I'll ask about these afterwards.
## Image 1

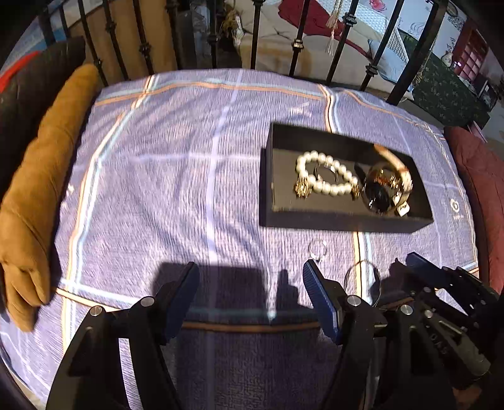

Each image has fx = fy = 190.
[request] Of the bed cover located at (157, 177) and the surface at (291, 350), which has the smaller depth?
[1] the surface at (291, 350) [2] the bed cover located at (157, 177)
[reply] 1
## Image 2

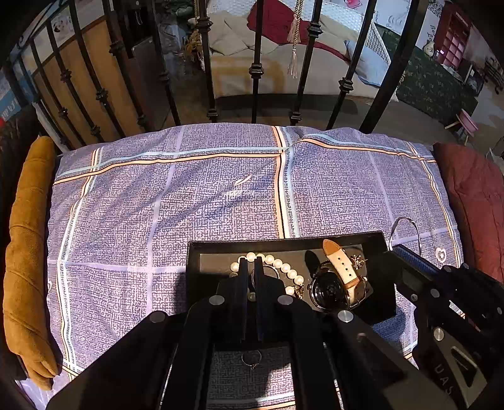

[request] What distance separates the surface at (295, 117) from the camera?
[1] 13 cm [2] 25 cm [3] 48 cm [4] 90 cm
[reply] 3
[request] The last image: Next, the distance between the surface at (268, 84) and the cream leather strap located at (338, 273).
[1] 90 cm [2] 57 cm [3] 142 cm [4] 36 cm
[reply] 1
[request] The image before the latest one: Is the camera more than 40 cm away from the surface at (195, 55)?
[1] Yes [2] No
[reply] 1
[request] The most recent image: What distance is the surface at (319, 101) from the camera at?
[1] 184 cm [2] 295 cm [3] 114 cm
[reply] 3
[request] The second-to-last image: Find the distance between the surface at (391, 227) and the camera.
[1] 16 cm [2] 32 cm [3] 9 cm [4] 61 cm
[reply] 1
